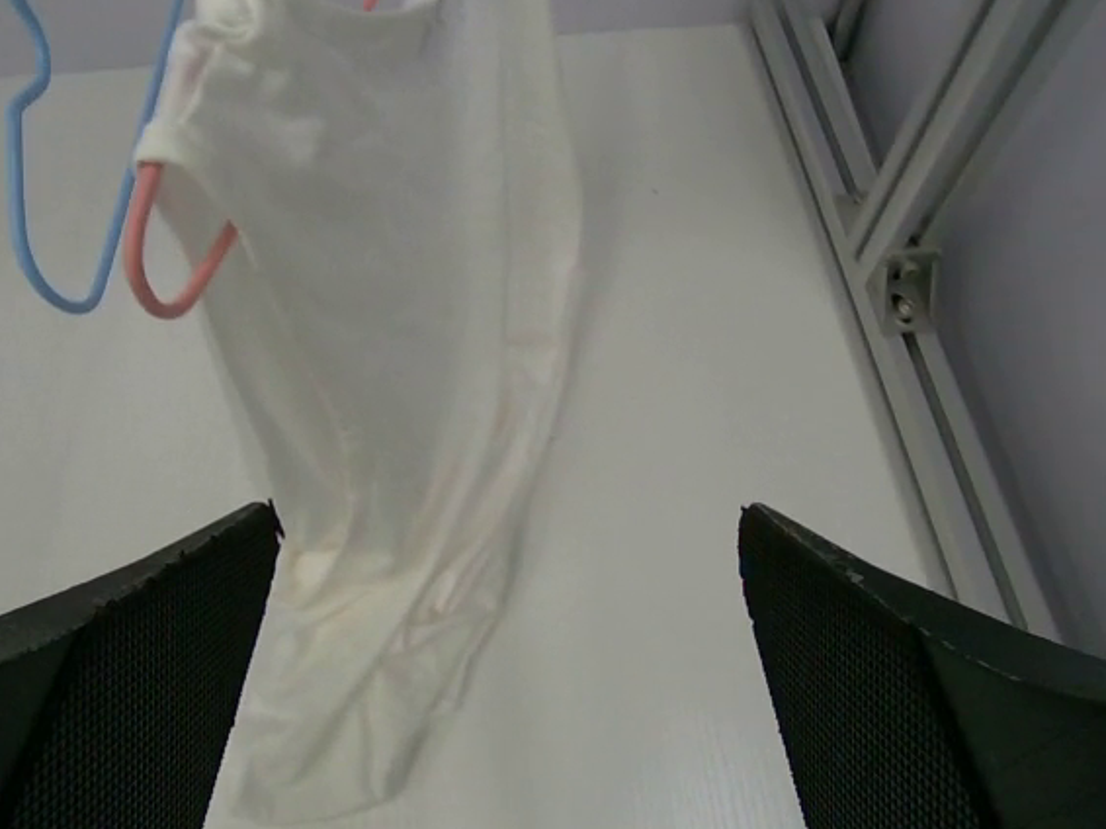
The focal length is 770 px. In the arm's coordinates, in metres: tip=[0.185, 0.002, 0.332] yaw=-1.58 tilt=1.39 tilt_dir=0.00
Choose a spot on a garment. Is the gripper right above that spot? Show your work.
Garment: pixel (383, 153)
Where the gripper would land: (539, 731)
Error right in the image ≈ -0.047 m
Error up in the image ≈ 0.158 m
Image right, in the arm's axes = (cos(yaw), sin(yaw)) = (cos(-1.58), sin(-1.58)) = (-0.009, -1.000)
Image up, in the arm's axes = (-sin(yaw), cos(yaw)) = (1.000, -0.009)
Move = error right × image right + error up × image up = -0.047 × (-0.009, -1.000) + 0.158 × (1.000, -0.009) = (0.158, 0.046) m
Goal = tip + move = (0.185, 0.002) + (0.158, 0.046) = (0.343, 0.048) m
Length of the move = √(0.158² + 0.046²) = 0.165 m
Lined up (within 0.02 m)? 0.165 ≥ 0.02, so no
